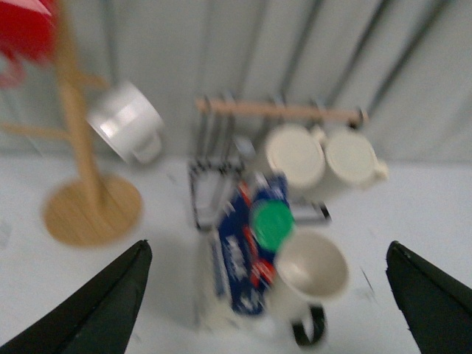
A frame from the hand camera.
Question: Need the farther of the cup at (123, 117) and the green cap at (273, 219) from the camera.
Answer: My answer is the cup.

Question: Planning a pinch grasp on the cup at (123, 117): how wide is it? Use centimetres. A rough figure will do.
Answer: Best guess: 7 centimetres.

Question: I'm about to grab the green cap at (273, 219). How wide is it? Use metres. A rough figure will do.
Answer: About 0.03 metres across.

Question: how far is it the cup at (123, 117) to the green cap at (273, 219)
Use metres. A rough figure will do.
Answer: I get 0.21 metres.

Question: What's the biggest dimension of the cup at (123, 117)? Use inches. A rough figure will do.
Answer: My estimate is 4 inches.

